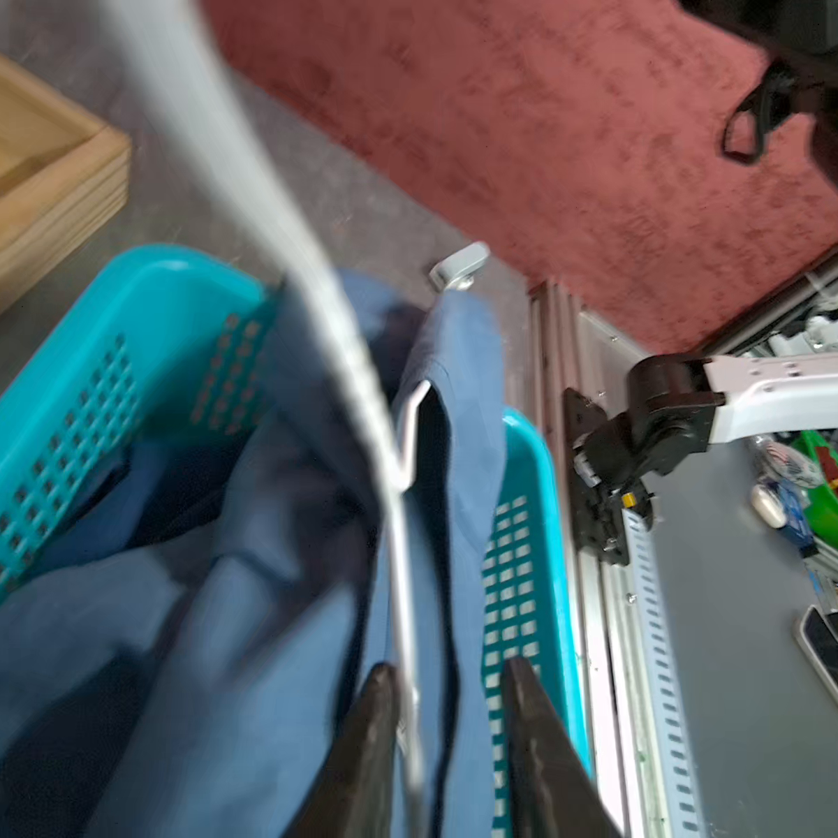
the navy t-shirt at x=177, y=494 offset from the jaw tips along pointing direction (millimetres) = 120
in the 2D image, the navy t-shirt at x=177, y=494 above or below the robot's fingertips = above
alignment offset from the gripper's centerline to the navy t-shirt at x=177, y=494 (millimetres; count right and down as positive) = [-129, 43]
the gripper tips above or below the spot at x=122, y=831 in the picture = above
